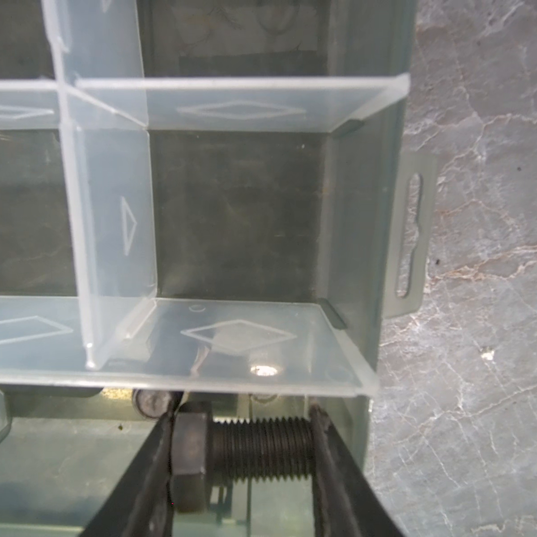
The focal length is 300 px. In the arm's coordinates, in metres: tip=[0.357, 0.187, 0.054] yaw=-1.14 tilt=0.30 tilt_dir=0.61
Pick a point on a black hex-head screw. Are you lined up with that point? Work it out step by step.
Black hex-head screw: pixel (260, 449)
Where the gripper would land: (239, 432)
Offset right in the picture: about 0.007 m
Offset up in the picture: about -0.001 m
Picture right, in the arm's axes = (cos(yaw), sin(yaw)) = (cos(-1.14), sin(-1.14)) = (0.418, -0.909)
Picture up, in the arm's axes = (-sin(yaw), cos(yaw)) = (0.909, 0.418)
Move = offset right * picture right + offset up * picture up = 0.007 * (0.418, -0.909) + (-0.001) * (0.909, 0.418) = (0.002, -0.007) m
Target = tip + move = (0.357, 0.187) + (0.002, -0.007) = (0.359, 0.180) m
Length of the move = sqrt(0.002^2 + (-0.007)^2) = 0.007 m
Lined up (within 0.02 m)? 0.007 < 0.02, so yes
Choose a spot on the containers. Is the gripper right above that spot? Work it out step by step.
Containers: pixel (219, 358)
Where the gripper would land: (239, 432)
Offset right in the picture: about -0.005 m
Offset up in the picture: about 0.025 m
Picture right, in the arm's axes = (cos(yaw), sin(yaw)) = (cos(-1.14), sin(-1.14)) = (0.418, -0.909)
Picture up, in the arm's axes = (-sin(yaw), cos(yaw)) = (0.909, 0.418)
Move = offset right * picture right + offset up * picture up = -0.005 * (0.418, -0.909) + 0.025 * (0.909, 0.418) = (0.021, 0.015) m
Target = tip + move = (0.357, 0.187) + (0.021, 0.015) = (0.378, 0.202) m
Length of the move = sqrt(0.021^2 + 0.015^2) = 0.026 m
Lined up (within 0.02 m)? 0.026 >= 0.02, so no
